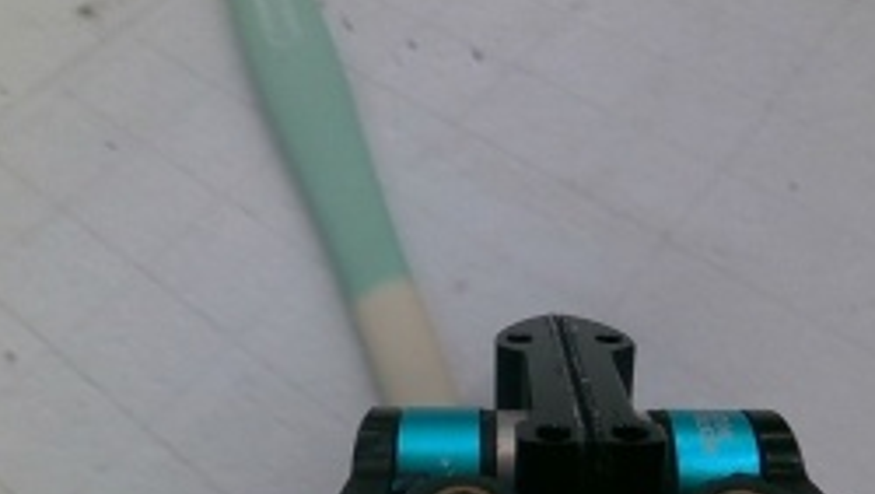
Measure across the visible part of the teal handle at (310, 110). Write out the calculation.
True size ≈ 1.7 cm
Edges: (274, 124), (352, 95)
Size in pixels = sqrt((352 - 274)^2 + (124 - 95)^2) = 83 px
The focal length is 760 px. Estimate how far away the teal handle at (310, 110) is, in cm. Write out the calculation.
Depth = focal length * true size / size in pixels = 760 * 1.7 / 83 = 15.6 cm
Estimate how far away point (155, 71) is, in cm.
16.0
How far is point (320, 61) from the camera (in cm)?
15.9
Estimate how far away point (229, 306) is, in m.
0.130
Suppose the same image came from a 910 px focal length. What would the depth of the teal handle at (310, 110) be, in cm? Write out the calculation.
Depth = focal length * true size / size in pixels = 910 * 1.7 / 83 = 18.6 cm
